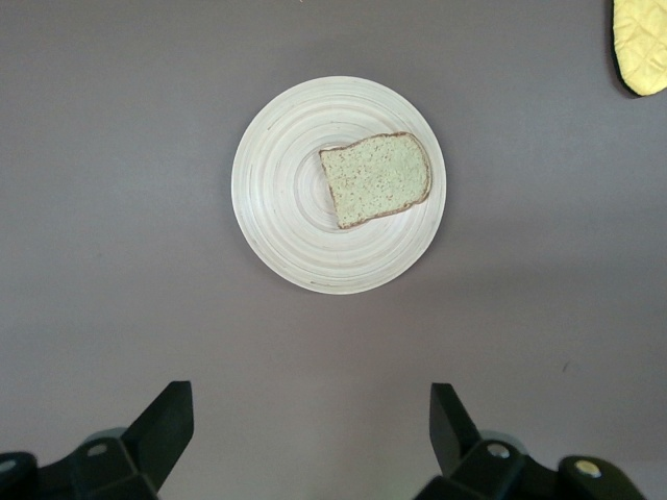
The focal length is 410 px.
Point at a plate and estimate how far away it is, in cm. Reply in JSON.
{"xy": [281, 198], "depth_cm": 59.6}
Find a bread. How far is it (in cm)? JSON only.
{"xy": [378, 176], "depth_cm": 56.5}
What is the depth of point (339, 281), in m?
0.599
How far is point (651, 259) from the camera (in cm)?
60.8
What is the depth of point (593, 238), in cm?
60.6
